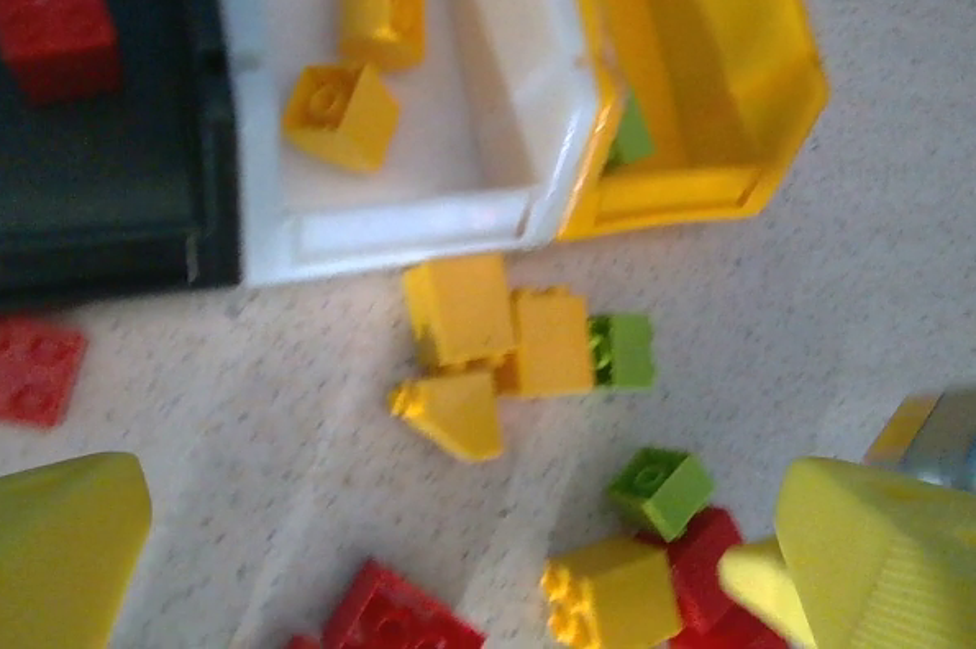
If tape were laid horizontally from the left edge of the picture, which would it reach only using more tape, the red brick located at (45, 2) or the green brick located at (632, 133)?
a. the green brick
b. the red brick
-> a
If the gripper ignored the item closer to the image's top edge, which of the green brick located at (632, 133) or the red brick located at (45, 2) would it pick?
a. the green brick
b. the red brick
-> a
Suppose a calibration error shifted a marker from the green brick located at (632, 133) to the red brick located at (45, 2). In which direction is the shift, left or right?
a. right
b. left
-> b
